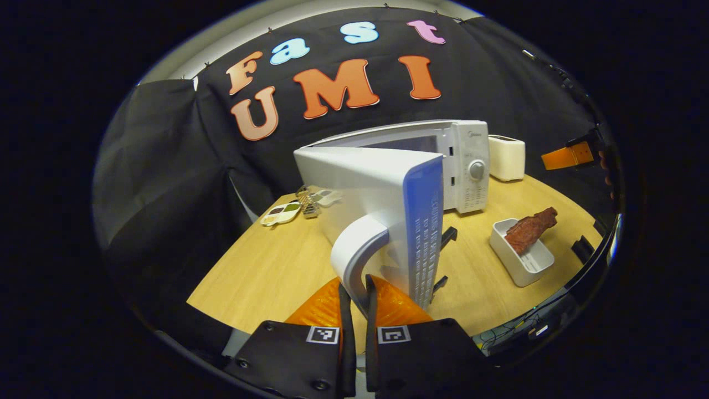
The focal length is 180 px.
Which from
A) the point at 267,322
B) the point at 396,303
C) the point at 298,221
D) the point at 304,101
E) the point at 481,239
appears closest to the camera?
the point at 267,322

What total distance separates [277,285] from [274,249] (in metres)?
0.145

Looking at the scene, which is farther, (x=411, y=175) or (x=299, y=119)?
(x=299, y=119)

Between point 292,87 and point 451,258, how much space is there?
0.944 metres

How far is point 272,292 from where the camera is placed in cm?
29.0

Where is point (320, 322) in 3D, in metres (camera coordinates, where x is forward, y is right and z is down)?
(0.075, -0.019, 0.074)

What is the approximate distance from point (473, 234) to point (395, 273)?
0.292 meters

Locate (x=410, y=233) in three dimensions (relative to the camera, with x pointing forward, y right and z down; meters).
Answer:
(0.091, 0.030, 0.018)

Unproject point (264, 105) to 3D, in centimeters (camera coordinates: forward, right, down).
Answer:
(67.0, -44.9, -55.8)

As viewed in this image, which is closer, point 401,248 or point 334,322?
point 334,322

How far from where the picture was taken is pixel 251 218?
3.458 ft

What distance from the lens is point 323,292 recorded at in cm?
10.8

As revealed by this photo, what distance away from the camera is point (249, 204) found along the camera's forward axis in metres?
1.001

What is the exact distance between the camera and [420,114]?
0.698 m

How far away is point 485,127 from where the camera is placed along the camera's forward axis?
0.259 metres

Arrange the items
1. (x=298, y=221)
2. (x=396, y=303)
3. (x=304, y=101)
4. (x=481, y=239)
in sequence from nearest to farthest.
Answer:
(x=396, y=303) < (x=481, y=239) < (x=298, y=221) < (x=304, y=101)

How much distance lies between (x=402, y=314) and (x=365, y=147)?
322mm

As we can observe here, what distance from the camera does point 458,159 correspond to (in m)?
0.314

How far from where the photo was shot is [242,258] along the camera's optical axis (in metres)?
0.408

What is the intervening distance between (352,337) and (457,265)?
0.858ft

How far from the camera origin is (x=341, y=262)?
10.2 centimetres

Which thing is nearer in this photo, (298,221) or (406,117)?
(298,221)

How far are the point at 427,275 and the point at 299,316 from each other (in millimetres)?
101
